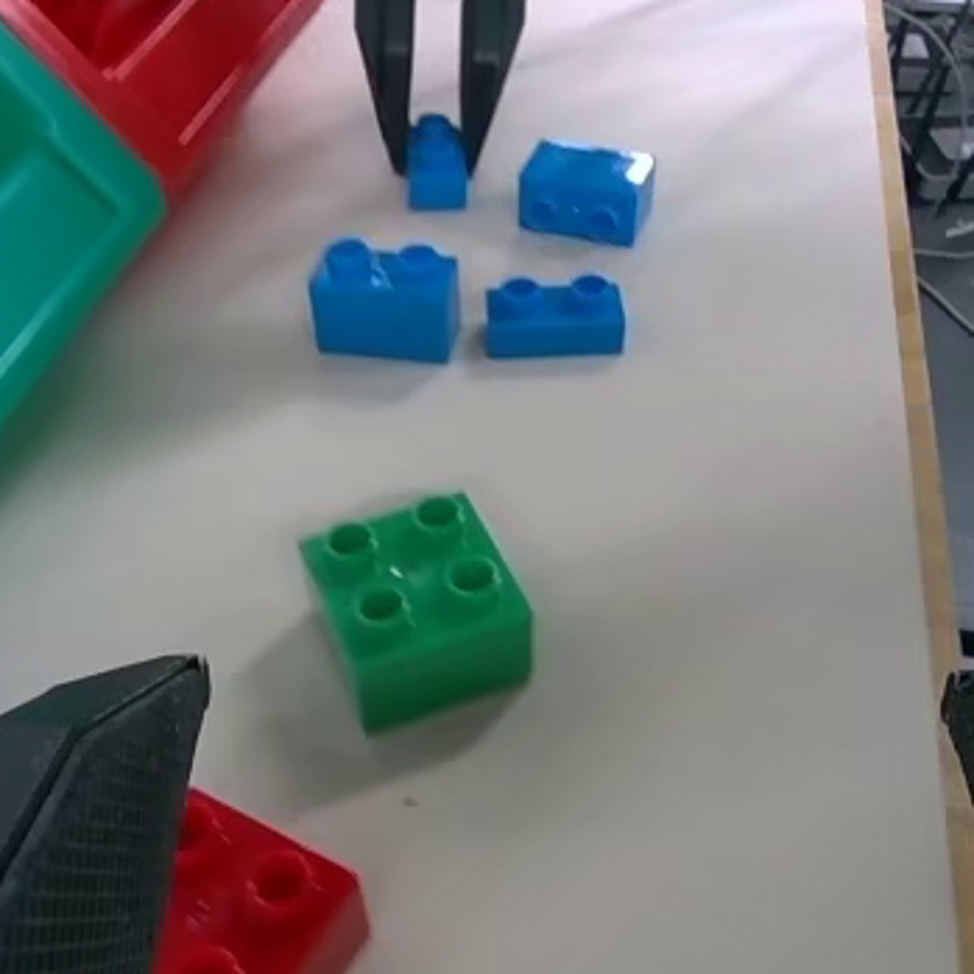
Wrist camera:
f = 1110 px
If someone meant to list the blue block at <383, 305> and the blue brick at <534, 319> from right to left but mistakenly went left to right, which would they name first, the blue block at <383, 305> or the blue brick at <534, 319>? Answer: the blue block
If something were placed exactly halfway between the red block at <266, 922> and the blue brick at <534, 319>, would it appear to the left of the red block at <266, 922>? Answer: no
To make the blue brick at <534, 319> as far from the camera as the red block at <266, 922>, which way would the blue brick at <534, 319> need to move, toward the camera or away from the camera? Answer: toward the camera
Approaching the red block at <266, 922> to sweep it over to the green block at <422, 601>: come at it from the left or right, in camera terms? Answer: left
